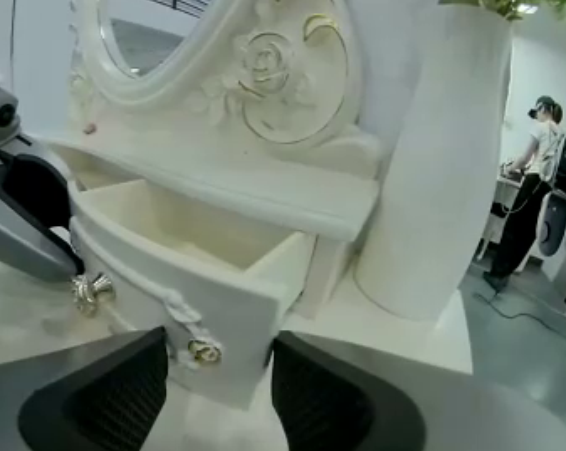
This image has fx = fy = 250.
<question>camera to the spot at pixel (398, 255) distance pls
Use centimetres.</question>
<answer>Roughly 21 cm from the viewpoint.</answer>
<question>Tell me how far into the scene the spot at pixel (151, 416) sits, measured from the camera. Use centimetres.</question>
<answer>That's 8 cm.</answer>
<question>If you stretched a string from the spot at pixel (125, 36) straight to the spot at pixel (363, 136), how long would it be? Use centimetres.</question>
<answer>My estimate is 57 cm.</answer>
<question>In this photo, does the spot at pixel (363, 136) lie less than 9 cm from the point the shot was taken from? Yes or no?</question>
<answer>no</answer>
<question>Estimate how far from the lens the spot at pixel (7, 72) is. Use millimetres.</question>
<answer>Around 764 mm.</answer>
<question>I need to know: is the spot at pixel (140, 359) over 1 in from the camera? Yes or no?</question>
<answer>yes</answer>
